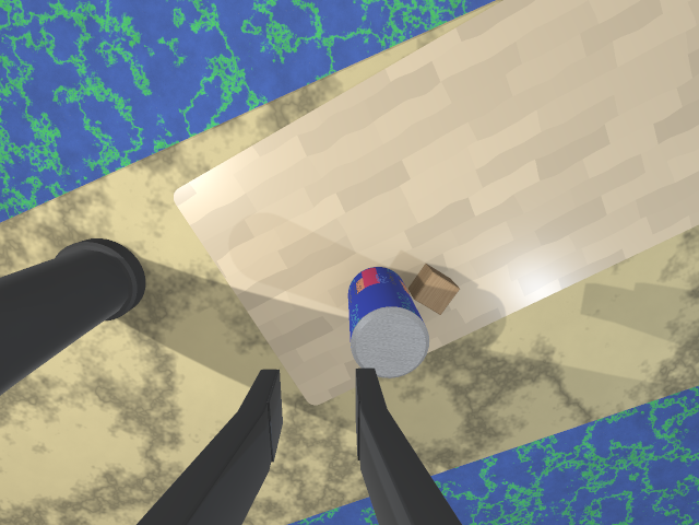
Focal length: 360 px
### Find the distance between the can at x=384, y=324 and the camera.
~28.9 cm

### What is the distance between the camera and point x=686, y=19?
~34.2 cm

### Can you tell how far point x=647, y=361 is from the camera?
~44.6 cm

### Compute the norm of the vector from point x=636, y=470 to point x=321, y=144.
~196.2 cm

